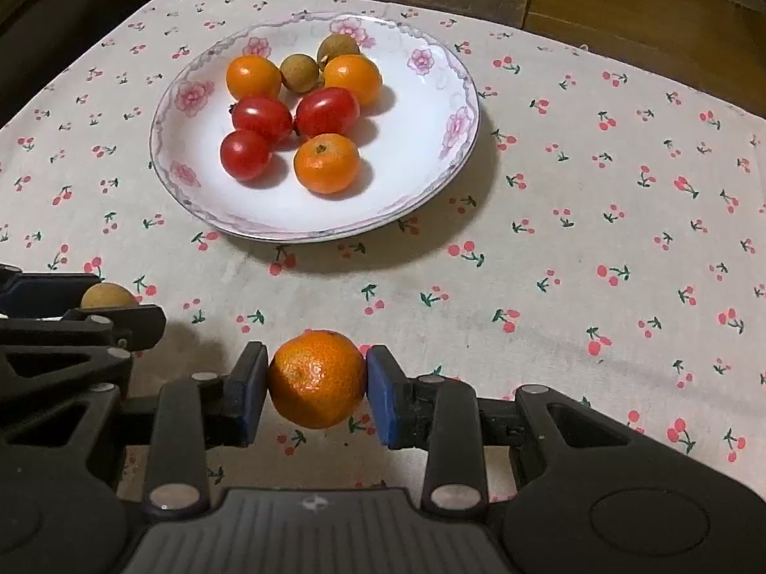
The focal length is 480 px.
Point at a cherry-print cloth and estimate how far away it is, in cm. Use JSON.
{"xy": [631, 216], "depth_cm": 22.8}
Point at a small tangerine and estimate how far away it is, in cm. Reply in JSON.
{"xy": [318, 379], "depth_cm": 13.4}
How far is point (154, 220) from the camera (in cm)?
26.9
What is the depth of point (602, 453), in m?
0.060
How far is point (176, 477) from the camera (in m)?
0.061
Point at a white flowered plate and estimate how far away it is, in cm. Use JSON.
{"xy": [394, 177], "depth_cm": 25.3}
